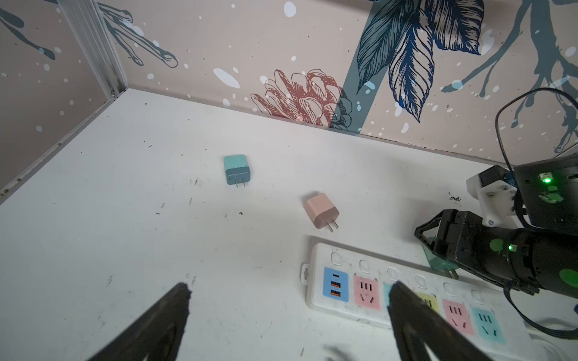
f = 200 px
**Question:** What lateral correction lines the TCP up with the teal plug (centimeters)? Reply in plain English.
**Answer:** Probably 8.3 centimeters left.

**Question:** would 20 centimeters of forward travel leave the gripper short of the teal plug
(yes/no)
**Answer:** Yes.

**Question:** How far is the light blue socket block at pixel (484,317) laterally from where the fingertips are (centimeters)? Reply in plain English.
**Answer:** 27.0 centimeters right.

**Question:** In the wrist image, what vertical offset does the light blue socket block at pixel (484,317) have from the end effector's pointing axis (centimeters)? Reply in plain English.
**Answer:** You need 19.7 centimeters down.

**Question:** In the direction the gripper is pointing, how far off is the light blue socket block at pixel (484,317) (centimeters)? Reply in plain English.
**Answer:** Approximately 10.1 centimeters.

